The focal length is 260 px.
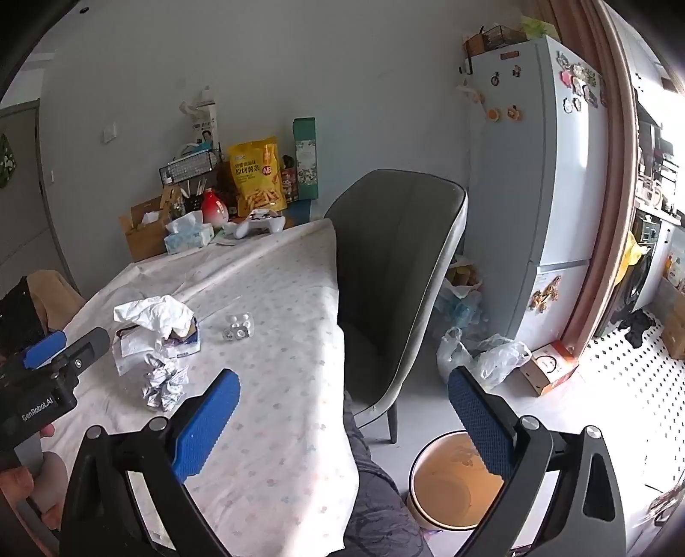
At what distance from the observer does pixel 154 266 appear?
1.938 feet

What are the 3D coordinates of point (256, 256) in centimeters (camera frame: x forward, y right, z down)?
(55.4, -19.1, -8.4)

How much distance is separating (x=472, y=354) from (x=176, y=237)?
1153 millimetres

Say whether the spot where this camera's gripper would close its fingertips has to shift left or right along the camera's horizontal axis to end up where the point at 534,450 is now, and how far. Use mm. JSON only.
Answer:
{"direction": "right", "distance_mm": 53}

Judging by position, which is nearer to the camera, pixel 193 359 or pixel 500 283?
pixel 193 359

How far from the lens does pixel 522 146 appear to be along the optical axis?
0.659 metres

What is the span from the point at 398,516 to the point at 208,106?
4.228ft

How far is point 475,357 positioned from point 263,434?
98.5 cm

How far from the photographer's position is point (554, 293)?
2.717ft

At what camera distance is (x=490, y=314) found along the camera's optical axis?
3.538ft

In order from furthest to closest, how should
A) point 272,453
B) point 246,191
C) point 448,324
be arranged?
1. point 448,324
2. point 246,191
3. point 272,453

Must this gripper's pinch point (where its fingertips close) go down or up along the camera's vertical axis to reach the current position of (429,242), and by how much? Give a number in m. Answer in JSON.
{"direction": "up", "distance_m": 0.128}

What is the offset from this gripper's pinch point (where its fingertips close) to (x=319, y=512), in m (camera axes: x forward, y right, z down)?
(0.036, -0.021, 0.148)

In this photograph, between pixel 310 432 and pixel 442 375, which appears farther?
pixel 442 375

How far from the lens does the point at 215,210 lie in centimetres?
75.8

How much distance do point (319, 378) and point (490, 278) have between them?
1.053 m

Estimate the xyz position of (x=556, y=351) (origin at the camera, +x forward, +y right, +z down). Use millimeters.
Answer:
(958, 1058, 282)

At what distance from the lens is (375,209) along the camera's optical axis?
0.653 m

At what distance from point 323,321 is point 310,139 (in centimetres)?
84.1

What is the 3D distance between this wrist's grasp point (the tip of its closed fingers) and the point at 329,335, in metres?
0.224

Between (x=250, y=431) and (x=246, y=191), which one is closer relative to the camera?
(x=250, y=431)

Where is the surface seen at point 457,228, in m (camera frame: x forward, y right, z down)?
(0.417, 0.200, -0.114)

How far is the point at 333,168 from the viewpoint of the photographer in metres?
1.039

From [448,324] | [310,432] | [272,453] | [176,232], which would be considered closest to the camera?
[272,453]

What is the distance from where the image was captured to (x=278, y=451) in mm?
209

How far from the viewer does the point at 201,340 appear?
1.138ft

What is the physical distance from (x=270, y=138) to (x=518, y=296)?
1092 millimetres
